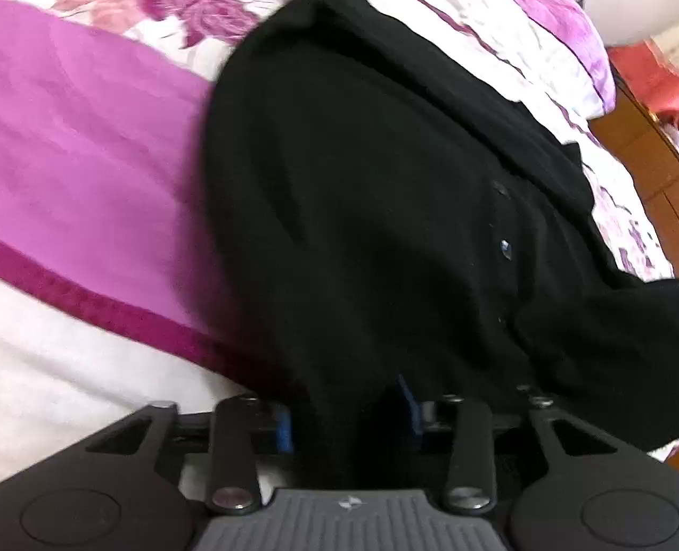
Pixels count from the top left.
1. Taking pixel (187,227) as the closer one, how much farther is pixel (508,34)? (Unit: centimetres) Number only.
65.0
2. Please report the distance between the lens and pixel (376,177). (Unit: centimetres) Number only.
21.2
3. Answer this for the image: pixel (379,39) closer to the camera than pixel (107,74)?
no
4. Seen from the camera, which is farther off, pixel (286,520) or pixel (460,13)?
pixel (460,13)
